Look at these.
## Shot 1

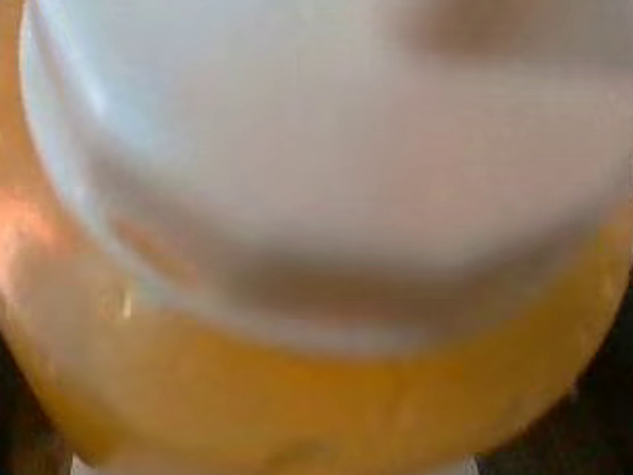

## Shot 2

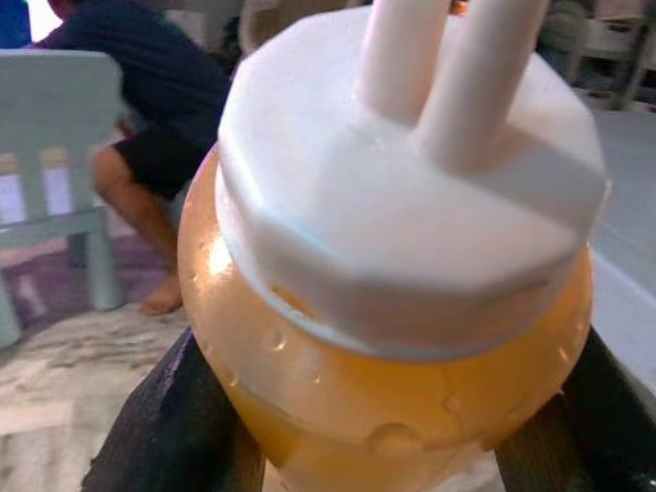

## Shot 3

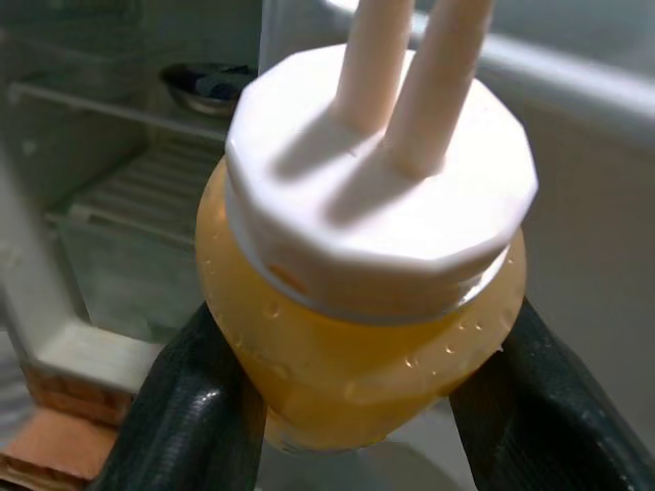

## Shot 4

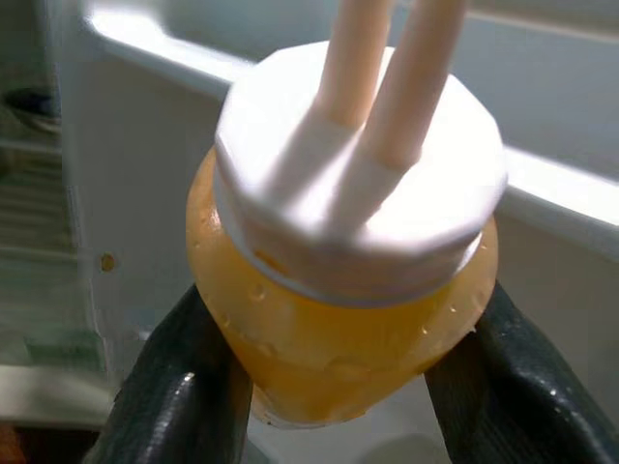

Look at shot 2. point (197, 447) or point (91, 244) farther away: point (91, 244)
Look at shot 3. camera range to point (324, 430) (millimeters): 71
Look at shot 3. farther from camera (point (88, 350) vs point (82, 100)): point (88, 350)
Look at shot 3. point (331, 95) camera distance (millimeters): 61
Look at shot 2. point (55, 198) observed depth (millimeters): 1096
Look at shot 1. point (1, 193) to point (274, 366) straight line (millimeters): 23
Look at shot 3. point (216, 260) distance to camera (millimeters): 61
